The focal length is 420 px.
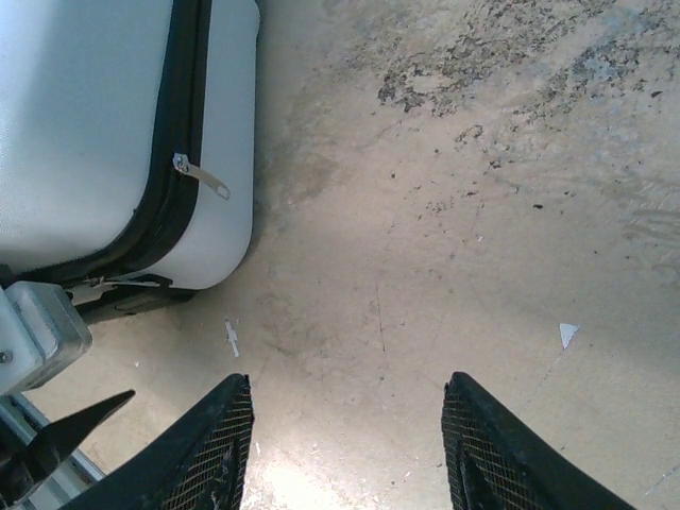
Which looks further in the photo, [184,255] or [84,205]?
[184,255]

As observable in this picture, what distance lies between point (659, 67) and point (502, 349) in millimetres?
201

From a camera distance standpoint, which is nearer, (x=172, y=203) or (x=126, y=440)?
(x=172, y=203)

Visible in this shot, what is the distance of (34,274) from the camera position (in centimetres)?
23.2

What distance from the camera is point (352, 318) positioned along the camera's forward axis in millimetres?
298

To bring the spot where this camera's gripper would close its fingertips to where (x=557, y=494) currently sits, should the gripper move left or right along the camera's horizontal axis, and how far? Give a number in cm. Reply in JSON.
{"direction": "right", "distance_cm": 2.5}

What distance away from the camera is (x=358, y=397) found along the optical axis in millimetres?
277

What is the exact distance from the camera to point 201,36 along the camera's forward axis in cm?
30.5

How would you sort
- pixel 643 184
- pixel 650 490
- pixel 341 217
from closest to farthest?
pixel 650 490
pixel 643 184
pixel 341 217

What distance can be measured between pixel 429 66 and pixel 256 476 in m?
0.34

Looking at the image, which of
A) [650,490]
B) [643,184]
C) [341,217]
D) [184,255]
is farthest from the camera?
[341,217]

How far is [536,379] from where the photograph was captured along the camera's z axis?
234 millimetres

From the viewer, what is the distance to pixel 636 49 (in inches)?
10.47

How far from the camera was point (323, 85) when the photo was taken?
1.260ft

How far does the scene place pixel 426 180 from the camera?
0.30 meters

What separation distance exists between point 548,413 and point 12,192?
297 millimetres

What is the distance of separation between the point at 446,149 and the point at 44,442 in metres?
0.31

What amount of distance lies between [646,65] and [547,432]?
23.4cm

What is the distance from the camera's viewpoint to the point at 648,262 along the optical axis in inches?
8.93

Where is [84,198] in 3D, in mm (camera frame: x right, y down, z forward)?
(-137, -29, 221)

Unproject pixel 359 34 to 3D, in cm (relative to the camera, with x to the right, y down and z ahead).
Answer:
(1.8, -20.2, 38.3)

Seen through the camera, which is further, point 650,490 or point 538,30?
point 538,30

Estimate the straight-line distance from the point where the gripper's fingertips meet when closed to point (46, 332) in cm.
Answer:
16.4

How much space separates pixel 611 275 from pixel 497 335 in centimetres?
7.1

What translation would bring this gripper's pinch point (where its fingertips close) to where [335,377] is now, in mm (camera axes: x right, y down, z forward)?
(-5, 54, 193)

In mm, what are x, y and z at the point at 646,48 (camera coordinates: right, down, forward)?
(196, -130, 264)

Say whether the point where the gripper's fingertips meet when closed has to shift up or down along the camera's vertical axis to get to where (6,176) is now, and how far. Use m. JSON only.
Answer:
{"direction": "up", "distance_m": 0.068}
